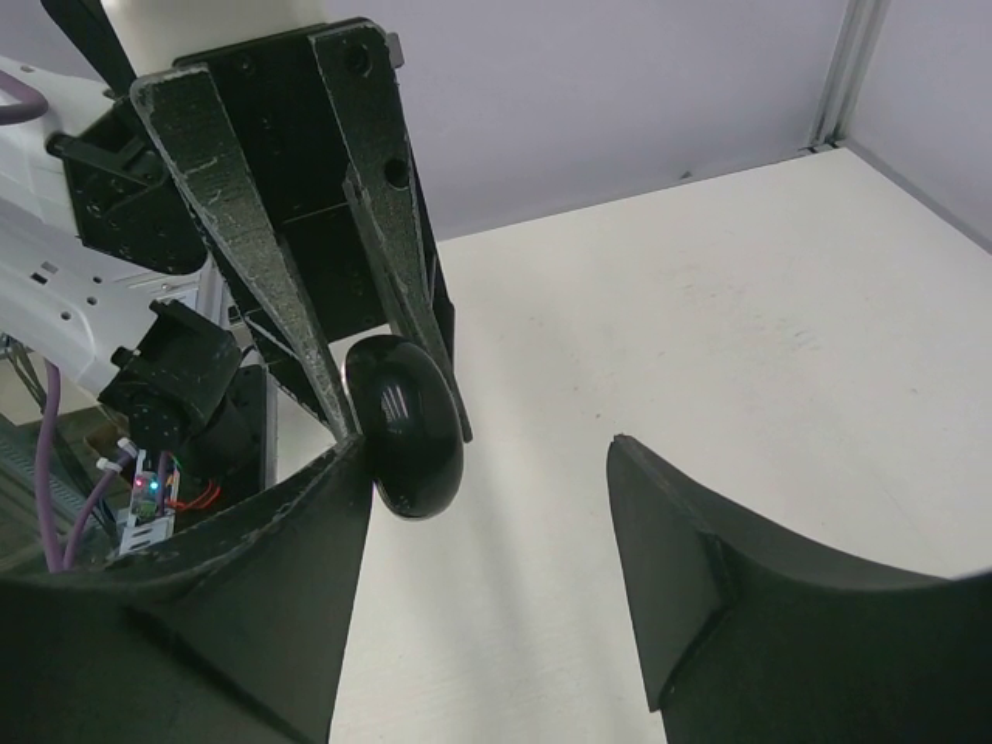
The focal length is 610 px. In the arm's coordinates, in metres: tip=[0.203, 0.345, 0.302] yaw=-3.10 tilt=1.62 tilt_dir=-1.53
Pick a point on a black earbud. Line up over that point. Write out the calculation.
Black earbud: at (397, 388)
Spot straight below the gripper: (547, 724)
Gap right in the image ≈ -0.021 m
Gap up in the image ≈ 0.006 m
Image right, in the arm's axes = (cos(yaw), sin(yaw)) = (cos(-3.10), sin(-3.10)) = (-0.999, -0.042)
Image up, in the arm's axes = (-sin(yaw), cos(yaw)) = (0.042, -0.999)
Move = gap right * image right + gap up * image up = -0.021 * (-0.999, -0.042) + 0.006 * (0.042, -0.999) = (0.021, -0.005) m
Target = tip + move = (0.203, 0.345) + (0.021, -0.005) = (0.224, 0.340) m
Length of the move = sqrt(0.021^2 + (-0.005)^2) = 0.022 m
Lined up to begin with (within 0.02 m)? 0.022 >= 0.02, so no
